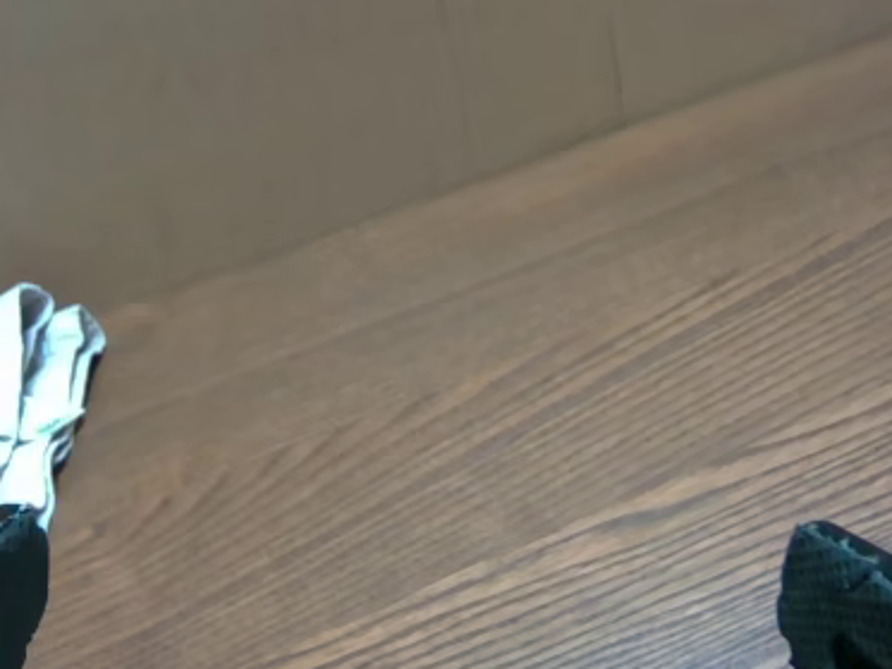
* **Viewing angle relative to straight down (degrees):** 57
